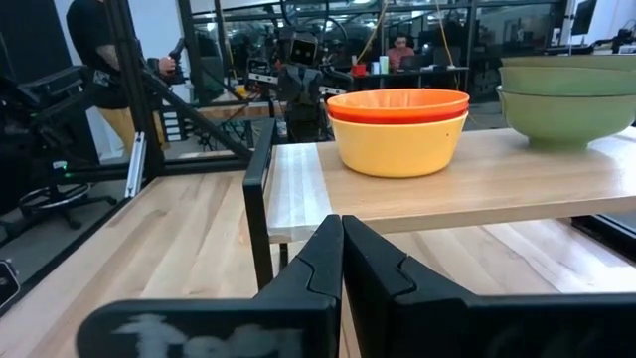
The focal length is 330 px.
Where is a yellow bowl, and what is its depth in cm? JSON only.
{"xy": [392, 150], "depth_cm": 24.9}
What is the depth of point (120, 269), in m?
0.414
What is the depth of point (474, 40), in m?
3.906
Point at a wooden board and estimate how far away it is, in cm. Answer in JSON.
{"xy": [504, 183], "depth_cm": 24.3}
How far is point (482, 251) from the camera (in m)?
0.412
